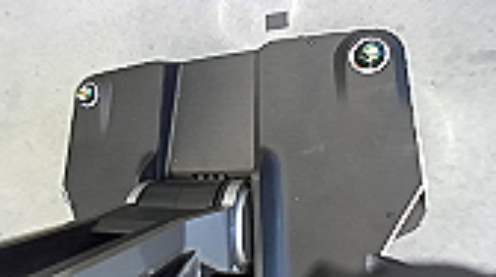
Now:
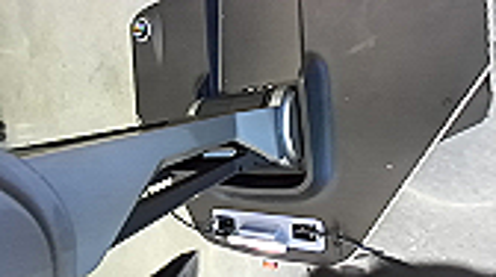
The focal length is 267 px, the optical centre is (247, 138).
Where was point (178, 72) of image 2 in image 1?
[122, 145]
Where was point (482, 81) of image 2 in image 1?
[418, 199]
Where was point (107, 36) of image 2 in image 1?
[47, 88]
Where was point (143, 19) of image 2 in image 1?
[92, 84]
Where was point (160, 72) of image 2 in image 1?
[102, 142]
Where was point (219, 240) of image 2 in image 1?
out of view
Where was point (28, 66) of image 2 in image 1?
out of view
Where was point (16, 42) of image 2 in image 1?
out of view
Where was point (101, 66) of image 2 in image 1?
[32, 117]
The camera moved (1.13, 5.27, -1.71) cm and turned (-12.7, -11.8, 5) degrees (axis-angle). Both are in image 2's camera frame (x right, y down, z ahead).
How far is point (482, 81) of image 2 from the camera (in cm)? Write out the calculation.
In image 1: (418, 199)
Lens distortion: small
With the camera's turn undone = (418, 199) rotated by (12.7, 11.8, -5) degrees = (507, 124)
Parallax in y = 124 − 81 = 43 px
Pixels from centre = 124 − 138 = -14 px
Depth = (focal length × move down − pixels from centre × move ahead) ÷ parallax = (267 × 5.27 − (-14) × (-1.71)) ÷ 43 = (1407.09 − 23.94) ÷ 43 = 1383.15 ÷ 43 = 32.2 cm
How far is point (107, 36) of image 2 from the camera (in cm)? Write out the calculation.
In image 1: (47, 88)
Lens distortion: small
With the camera's turn undone = (47, 88) rotated by (12.7, 11.8, -5) degrees = (108, 48)
Parallax in y = 48 − 36 = 12 px
Pixels from centre = 48 − 138 = -90 px
Depth = (focal length × move down − pixels from centre × move ahead) ÷ parallax = (267 × 5.27 − (-90) × (-1.71)) ÷ 12 = (1407.09 − 153.9) ÷ 12 = 1253.19 ÷ 12 = 104.4 cm
